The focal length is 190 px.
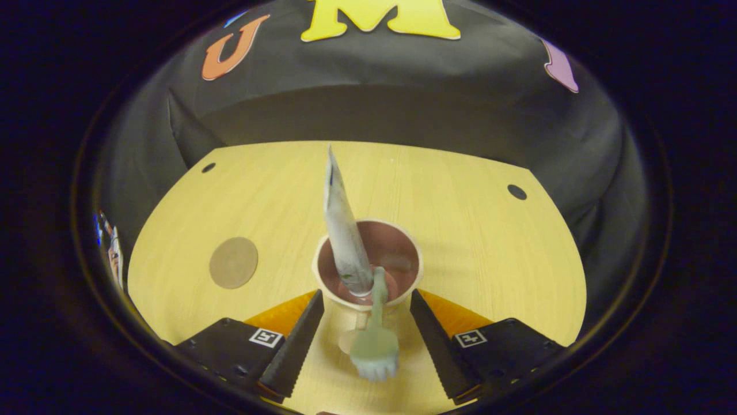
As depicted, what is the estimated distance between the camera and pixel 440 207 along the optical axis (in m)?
0.279

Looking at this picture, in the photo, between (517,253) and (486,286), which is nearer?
(486,286)

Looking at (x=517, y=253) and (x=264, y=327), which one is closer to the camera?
(x=264, y=327)

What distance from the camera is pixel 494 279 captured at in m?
0.190

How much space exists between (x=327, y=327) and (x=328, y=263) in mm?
103

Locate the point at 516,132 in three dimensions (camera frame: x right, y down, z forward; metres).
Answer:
(0.366, -0.228, 0.307)

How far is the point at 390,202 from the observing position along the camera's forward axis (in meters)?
0.288

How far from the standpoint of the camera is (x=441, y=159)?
15.13 inches

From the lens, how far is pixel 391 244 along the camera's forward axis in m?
0.146

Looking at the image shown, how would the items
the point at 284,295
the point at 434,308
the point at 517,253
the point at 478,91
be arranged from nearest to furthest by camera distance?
the point at 434,308 < the point at 284,295 < the point at 517,253 < the point at 478,91

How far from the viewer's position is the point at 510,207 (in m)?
0.279

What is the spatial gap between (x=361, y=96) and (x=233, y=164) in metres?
0.392

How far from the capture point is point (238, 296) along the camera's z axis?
6.70 inches

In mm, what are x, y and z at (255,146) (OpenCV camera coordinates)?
(-352, -229, 451)

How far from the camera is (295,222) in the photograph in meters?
0.258

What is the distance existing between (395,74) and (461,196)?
314mm

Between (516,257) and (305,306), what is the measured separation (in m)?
0.285

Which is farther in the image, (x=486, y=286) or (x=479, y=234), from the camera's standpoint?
(x=479, y=234)

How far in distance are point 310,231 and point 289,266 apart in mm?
64

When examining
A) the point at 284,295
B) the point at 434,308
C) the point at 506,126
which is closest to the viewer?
the point at 434,308

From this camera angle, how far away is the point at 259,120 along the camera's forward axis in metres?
0.386

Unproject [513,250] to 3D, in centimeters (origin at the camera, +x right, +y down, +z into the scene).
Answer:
(22.1, 6.7, 21.7)

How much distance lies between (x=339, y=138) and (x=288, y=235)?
1.056 feet
